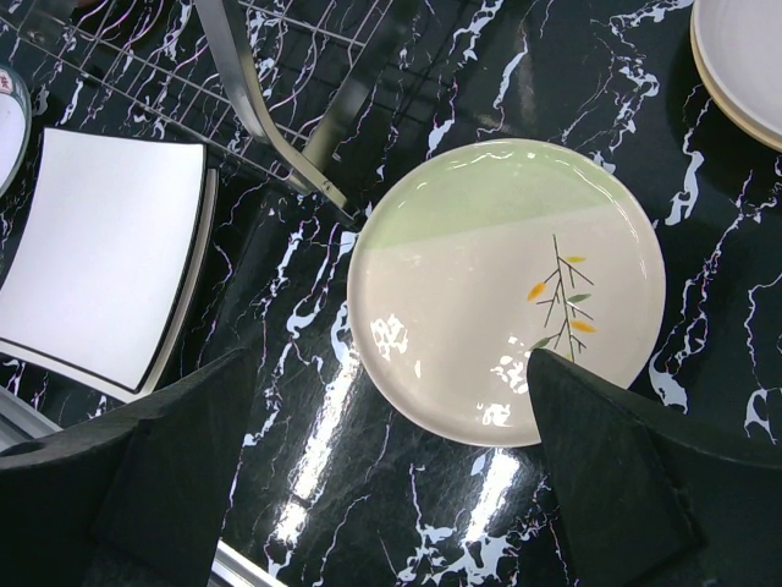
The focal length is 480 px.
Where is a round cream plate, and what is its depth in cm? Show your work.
Position in the image: (506, 250)
Edges: (370, 373), (637, 203)
Apparent size = √((637 − 370)² + (373 − 203)²) = 317 px
Real size ≈ 20.9 cm
Distance from the camera = focal length × real size / apparent size = 480 × 20.9 / 317 = 31.6 cm
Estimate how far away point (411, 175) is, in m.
0.358
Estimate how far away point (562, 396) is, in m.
0.117
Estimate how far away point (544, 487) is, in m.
0.303
